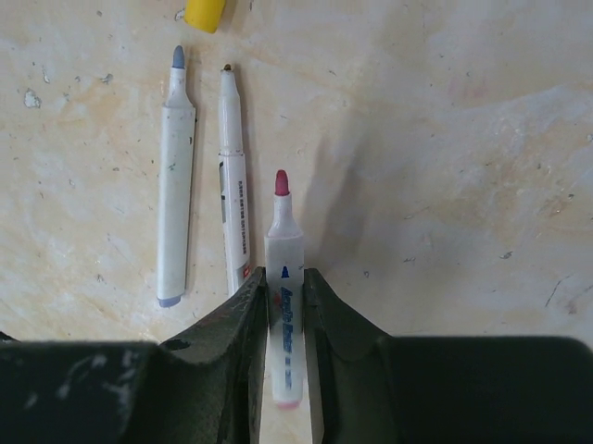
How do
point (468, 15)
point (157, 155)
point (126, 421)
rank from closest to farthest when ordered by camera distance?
point (126, 421) < point (468, 15) < point (157, 155)

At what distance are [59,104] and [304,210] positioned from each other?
0.116 meters

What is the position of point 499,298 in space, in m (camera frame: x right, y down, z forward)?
(0.076, 0.027, 0.134)

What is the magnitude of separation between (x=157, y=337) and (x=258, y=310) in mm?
106

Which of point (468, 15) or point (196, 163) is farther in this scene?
point (196, 163)

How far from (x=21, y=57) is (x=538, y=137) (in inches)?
7.89

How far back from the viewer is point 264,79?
0.128 m

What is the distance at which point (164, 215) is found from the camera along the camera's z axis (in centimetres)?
14.9

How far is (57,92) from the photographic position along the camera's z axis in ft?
0.504

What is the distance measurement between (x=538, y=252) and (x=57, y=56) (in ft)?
0.653

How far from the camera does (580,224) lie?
11.7cm

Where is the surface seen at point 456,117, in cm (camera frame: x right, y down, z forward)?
(5.1, -3.4, 11.6)

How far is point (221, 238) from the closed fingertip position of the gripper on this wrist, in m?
0.033

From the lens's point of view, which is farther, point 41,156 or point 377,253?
point 41,156

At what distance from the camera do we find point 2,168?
0.180 meters

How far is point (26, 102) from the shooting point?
0.160 meters

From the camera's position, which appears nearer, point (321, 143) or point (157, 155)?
point (321, 143)

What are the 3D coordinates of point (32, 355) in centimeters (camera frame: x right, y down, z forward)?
(-2.4, 1.2, 3.3)

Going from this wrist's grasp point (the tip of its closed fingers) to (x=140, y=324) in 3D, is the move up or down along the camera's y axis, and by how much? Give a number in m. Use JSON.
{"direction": "down", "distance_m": 0.033}

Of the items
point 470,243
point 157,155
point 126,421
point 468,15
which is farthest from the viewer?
point 157,155

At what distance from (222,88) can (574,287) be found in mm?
141

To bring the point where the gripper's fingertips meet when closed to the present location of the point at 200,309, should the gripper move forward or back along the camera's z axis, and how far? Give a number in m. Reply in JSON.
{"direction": "forward", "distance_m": 0.029}

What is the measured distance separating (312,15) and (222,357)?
10.6cm

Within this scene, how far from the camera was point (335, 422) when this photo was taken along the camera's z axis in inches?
2.65

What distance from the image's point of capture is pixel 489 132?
0.375 feet

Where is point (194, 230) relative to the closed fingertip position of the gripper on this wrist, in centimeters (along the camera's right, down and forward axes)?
(-4.2, -1.8, 1.2)

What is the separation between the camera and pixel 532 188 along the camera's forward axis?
4.61 inches
